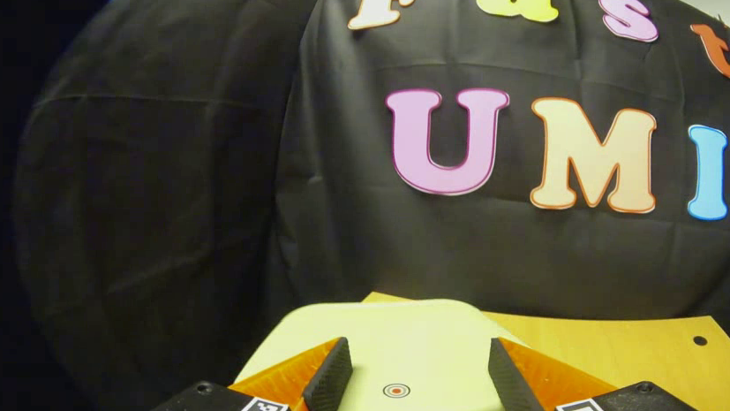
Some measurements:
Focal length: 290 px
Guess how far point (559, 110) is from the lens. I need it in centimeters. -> 50.7 cm
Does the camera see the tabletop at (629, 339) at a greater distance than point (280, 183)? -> no
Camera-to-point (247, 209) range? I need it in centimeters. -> 73.9 cm
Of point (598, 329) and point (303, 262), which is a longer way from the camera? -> point (303, 262)
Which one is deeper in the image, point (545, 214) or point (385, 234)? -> point (385, 234)
